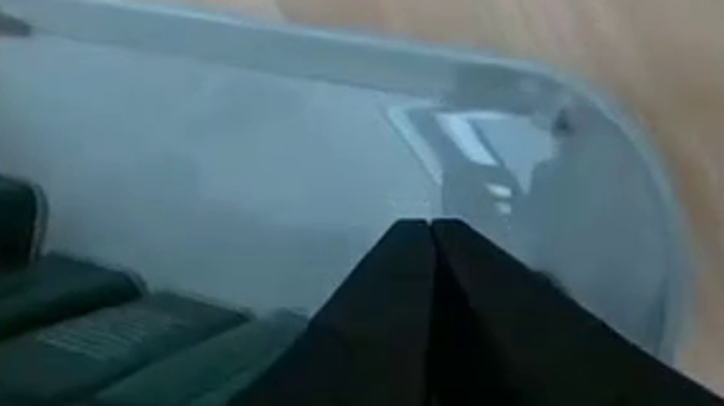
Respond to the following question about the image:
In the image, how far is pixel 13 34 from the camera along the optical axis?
0.708ft

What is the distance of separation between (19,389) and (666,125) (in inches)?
5.24

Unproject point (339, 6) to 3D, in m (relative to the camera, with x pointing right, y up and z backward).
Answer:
(-0.005, 0.047, -0.191)

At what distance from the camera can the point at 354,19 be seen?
190 millimetres

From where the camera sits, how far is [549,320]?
0.249 ft

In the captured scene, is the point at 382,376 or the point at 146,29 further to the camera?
the point at 146,29

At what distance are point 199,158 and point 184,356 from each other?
6.0 centimetres

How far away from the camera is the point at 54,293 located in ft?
0.608

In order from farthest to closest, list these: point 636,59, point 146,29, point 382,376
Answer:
1. point 146,29
2. point 636,59
3. point 382,376

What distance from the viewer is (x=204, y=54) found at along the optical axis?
0.200 meters

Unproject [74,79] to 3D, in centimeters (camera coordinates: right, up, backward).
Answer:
(-7.6, 3.3, -21.5)

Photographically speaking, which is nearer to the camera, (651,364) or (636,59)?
(651,364)

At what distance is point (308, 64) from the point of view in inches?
7.41

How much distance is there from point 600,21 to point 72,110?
135 mm

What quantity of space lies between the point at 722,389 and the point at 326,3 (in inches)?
4.74

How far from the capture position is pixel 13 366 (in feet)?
0.479

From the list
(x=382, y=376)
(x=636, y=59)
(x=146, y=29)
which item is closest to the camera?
(x=382, y=376)

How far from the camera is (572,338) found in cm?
7.2

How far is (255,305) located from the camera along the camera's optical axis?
0.202 metres

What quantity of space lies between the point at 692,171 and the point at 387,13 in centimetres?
7.5

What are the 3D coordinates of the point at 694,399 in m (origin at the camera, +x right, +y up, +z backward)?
(0.025, -0.015, -0.063)

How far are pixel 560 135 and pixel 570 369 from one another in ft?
0.381
